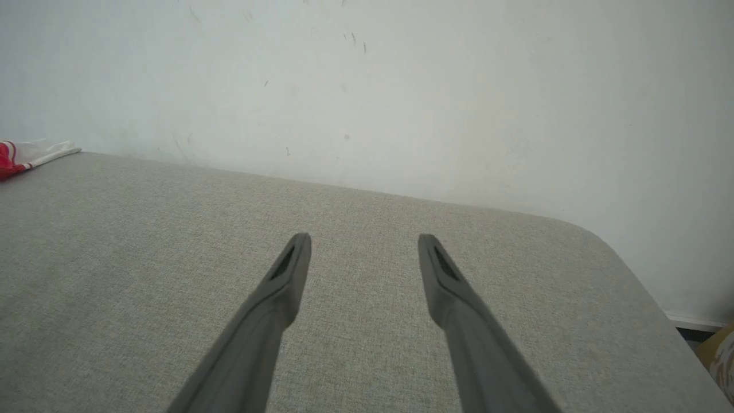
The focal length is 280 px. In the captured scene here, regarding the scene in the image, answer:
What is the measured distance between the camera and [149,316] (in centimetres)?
23.2

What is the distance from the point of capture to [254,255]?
0.980ft

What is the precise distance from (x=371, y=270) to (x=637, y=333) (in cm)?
27.4

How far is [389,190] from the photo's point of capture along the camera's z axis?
1.922 ft

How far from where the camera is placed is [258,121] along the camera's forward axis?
55.6 centimetres

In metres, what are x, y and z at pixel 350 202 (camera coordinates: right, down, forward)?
(-0.021, -0.003, 0.413)

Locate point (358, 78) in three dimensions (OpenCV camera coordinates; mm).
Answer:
(-10, -212, 474)

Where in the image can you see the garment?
[23,154]

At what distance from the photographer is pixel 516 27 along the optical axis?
15.48 inches

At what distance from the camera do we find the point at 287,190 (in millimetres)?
431

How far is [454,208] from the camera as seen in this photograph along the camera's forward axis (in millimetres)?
434

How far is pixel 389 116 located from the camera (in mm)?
500

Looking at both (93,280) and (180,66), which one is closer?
(93,280)

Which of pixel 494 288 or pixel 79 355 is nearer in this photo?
pixel 79 355

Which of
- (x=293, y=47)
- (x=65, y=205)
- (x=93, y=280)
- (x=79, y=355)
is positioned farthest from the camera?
(x=293, y=47)

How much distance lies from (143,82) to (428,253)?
2.300 feet

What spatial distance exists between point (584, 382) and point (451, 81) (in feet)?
1.353

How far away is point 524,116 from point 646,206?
11.65 inches
